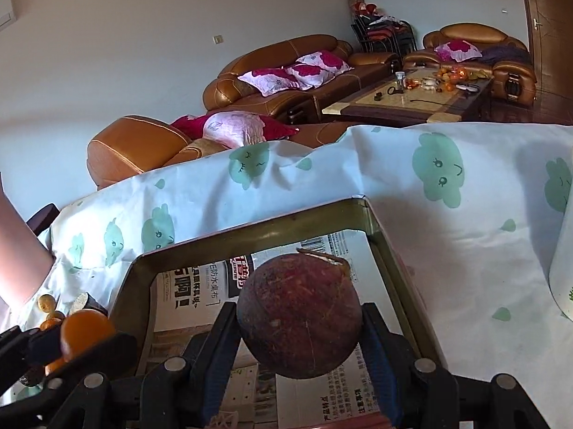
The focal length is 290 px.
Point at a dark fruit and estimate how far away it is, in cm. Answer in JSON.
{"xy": [298, 306], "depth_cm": 9.4}
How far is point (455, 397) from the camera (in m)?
0.057
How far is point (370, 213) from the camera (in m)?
0.195
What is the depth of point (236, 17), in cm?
226.6
